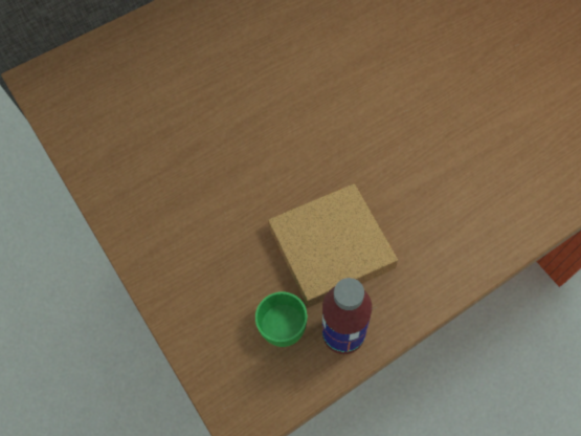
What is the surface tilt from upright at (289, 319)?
90°.
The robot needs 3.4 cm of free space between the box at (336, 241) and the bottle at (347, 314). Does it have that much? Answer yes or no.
No.
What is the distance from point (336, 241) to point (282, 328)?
12.8 cm.
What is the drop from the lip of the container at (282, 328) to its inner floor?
3.4 cm.
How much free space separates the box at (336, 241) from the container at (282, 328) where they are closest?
0.8 cm.
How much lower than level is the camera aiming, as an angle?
63°.
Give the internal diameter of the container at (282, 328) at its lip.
5.7 cm.
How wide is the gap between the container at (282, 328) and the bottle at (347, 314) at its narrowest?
1.9 cm.
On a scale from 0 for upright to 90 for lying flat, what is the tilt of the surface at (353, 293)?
90°.
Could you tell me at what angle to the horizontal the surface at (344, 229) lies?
0°.
